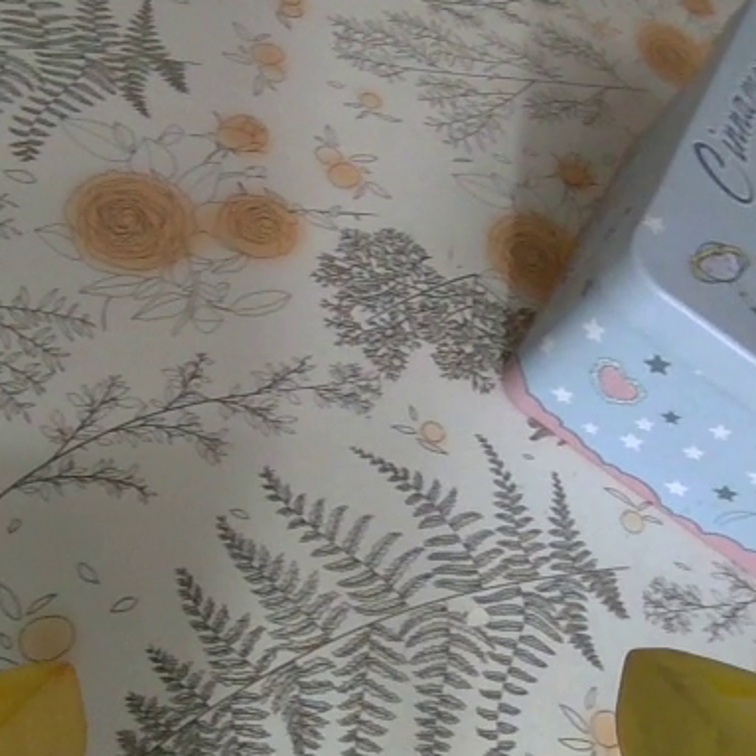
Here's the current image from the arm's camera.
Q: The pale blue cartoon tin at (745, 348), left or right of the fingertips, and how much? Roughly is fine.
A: 4 in right
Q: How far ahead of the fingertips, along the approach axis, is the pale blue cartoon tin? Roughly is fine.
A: about 4 in
